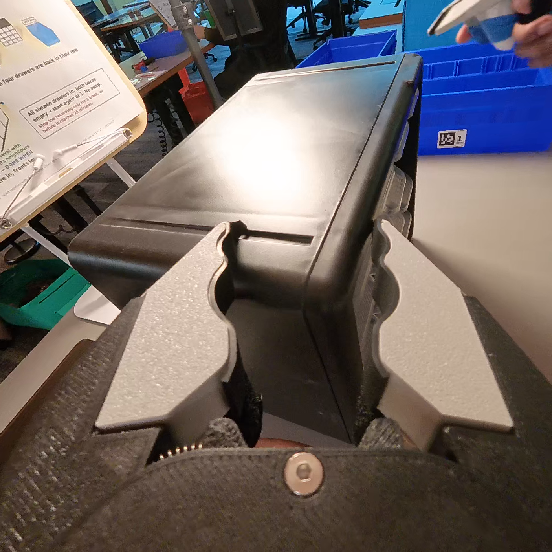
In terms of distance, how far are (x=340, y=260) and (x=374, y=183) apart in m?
0.06

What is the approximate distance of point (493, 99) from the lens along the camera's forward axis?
40.0 centimetres

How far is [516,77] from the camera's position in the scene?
0.52 meters

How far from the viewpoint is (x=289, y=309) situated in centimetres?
12.8

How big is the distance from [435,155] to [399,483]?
56.7 centimetres

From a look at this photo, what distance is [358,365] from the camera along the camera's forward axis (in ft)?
0.55

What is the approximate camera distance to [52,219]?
2387mm

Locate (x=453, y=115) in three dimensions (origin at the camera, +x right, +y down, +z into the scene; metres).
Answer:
(0.268, -0.240, 0.437)

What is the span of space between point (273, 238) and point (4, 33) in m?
0.44

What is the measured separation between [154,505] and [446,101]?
0.54 meters

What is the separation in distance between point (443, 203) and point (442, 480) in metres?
0.45

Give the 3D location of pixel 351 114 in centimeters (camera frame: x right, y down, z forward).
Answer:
(5.1, -10.8, 20.2)

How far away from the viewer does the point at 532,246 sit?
0.34 m

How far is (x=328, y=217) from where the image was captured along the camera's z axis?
141mm

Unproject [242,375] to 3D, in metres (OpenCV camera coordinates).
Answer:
(-0.008, 0.025, 0.082)

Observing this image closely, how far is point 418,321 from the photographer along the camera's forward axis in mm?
81

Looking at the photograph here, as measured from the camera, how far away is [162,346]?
0.265ft
